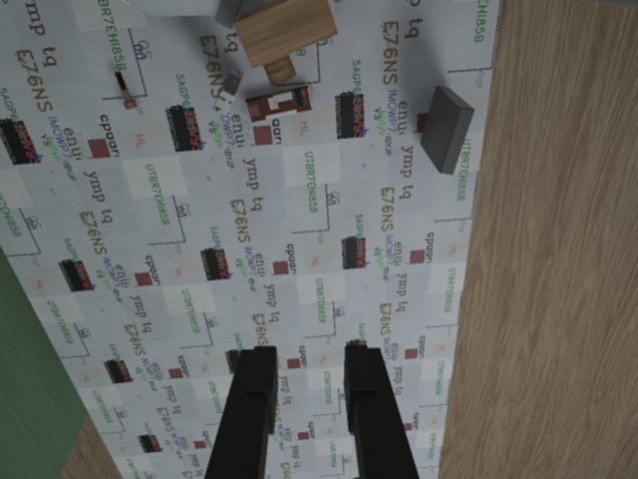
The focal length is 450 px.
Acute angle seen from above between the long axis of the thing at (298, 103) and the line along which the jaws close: 11°
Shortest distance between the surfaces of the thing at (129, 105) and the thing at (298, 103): 10 cm
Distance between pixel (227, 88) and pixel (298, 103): 8 cm
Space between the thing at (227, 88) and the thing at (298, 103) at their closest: 1 cm
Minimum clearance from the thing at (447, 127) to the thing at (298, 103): 11 cm
